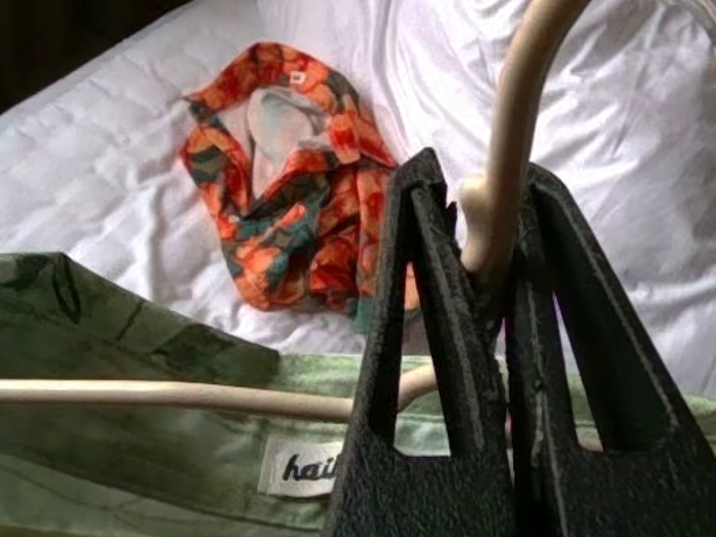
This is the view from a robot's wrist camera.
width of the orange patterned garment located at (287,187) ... 8.9 in
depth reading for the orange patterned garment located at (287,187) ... 38.6 in
